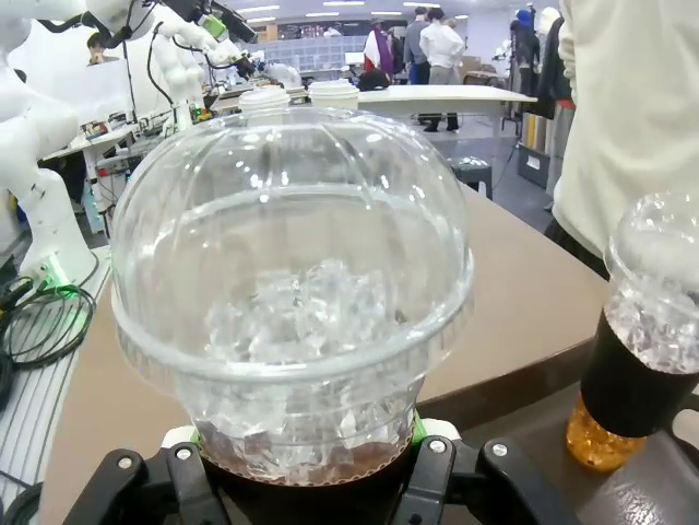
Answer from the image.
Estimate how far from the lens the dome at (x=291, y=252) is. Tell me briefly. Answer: I'd say 8.2 centimetres.
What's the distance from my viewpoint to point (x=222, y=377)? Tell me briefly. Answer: I'd estimate 7.4 centimetres.
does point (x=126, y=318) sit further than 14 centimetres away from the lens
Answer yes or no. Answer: no
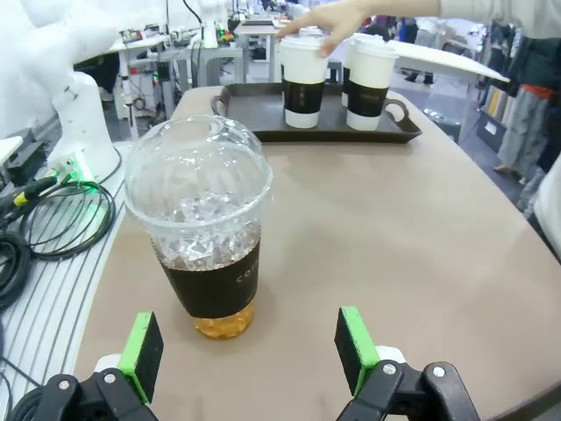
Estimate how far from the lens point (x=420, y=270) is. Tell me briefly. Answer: I'd say 32.2 centimetres.
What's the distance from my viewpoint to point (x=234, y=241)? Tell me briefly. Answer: I'd estimate 18.2 centimetres.
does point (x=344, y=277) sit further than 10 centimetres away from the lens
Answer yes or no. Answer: yes
